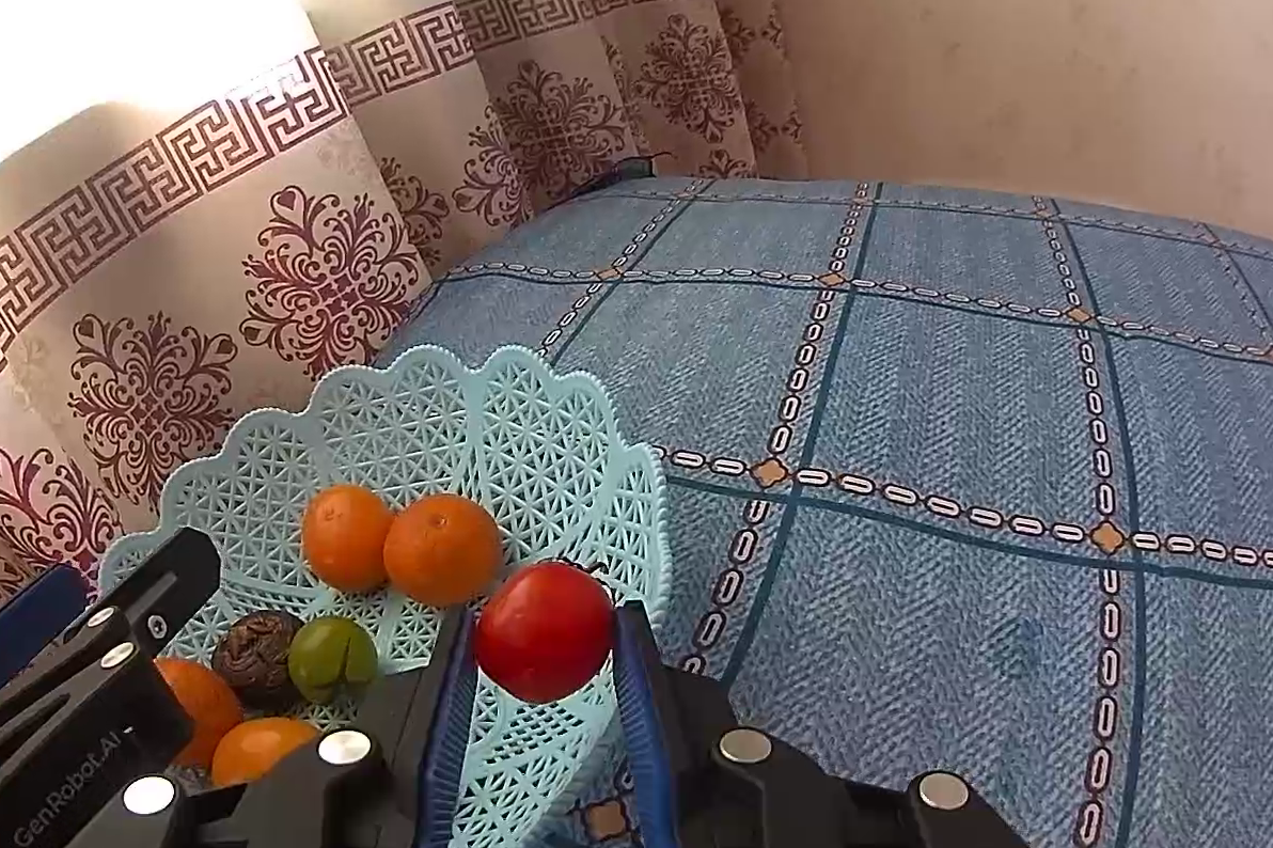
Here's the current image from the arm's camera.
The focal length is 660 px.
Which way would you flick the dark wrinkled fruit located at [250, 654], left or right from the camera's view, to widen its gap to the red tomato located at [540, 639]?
left

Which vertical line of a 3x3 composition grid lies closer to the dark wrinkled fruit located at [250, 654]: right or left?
left

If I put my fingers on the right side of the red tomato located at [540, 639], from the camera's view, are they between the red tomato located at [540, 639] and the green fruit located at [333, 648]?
no

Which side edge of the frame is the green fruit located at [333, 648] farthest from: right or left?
right

